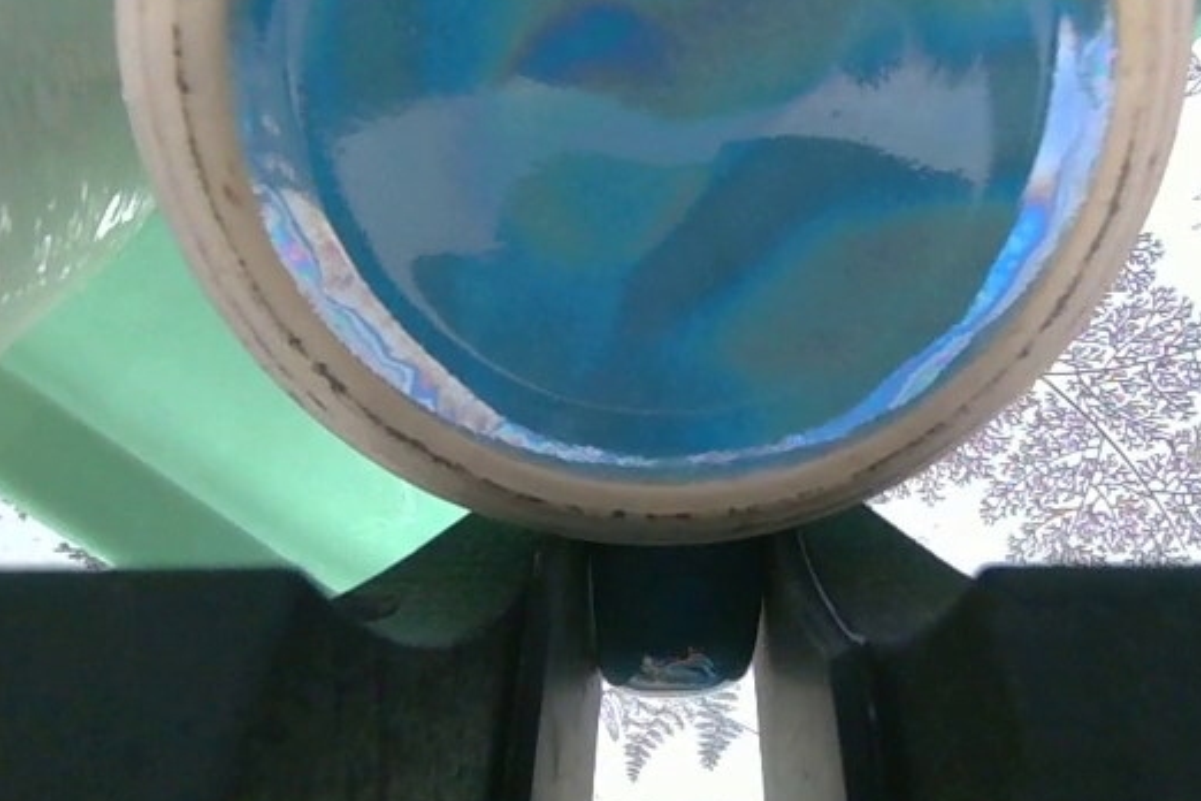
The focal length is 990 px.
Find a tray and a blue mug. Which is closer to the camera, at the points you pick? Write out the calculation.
Tray: at (129, 429), depth ≈ 20.1 cm
Blue mug: at (656, 26), depth ≈ 7.3 cm
Depths: 7.3 < 20.1
Closer to the camera: blue mug
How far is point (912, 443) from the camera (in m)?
0.085
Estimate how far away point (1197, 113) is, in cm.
19.9
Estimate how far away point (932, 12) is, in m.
0.073
